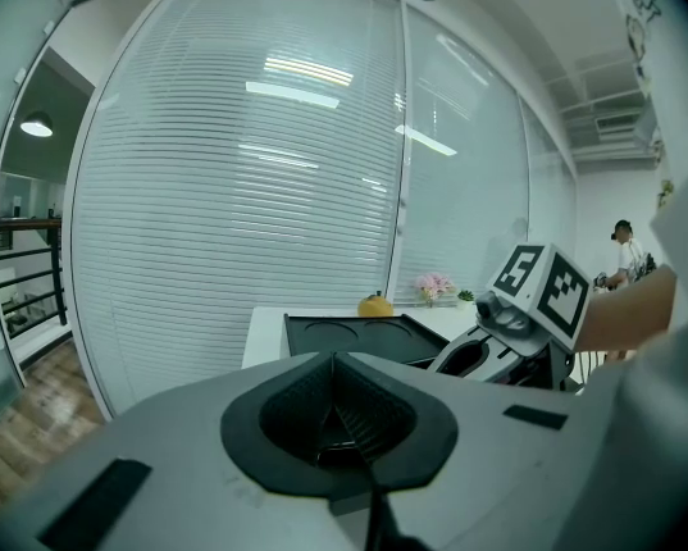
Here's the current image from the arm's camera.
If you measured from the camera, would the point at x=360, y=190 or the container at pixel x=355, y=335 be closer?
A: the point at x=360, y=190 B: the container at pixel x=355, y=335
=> B
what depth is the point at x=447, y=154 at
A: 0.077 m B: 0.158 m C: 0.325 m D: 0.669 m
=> D
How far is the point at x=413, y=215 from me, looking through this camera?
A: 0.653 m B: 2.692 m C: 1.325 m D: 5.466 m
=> A
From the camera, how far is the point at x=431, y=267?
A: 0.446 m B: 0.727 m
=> B
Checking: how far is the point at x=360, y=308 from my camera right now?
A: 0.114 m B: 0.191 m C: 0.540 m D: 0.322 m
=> C
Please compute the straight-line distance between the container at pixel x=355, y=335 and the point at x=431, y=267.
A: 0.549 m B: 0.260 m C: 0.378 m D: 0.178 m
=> A
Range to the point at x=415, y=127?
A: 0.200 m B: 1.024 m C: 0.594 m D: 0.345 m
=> C
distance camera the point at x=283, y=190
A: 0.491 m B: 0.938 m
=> A
